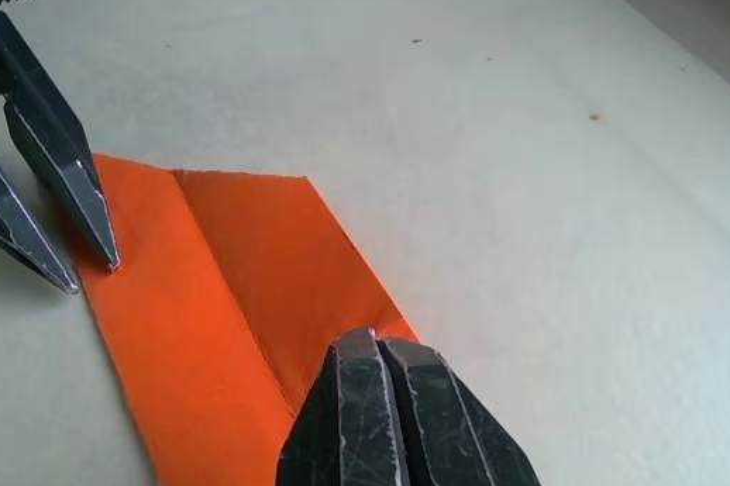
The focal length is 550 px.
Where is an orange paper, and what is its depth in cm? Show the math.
Position in the image: (238, 281)
Edge pixels: (117, 370), (369, 271)
Size in the image = √((369 - 117)² + (370 - 271)²) = 271 px
Actual size ≈ 7.6 cm
Distance from the camera = focal length · actual size / size in the image = 550 · 7.6 / 271 = 15.4 cm
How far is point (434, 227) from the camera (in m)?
0.178
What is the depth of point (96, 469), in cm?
13.5
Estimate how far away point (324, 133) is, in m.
0.198
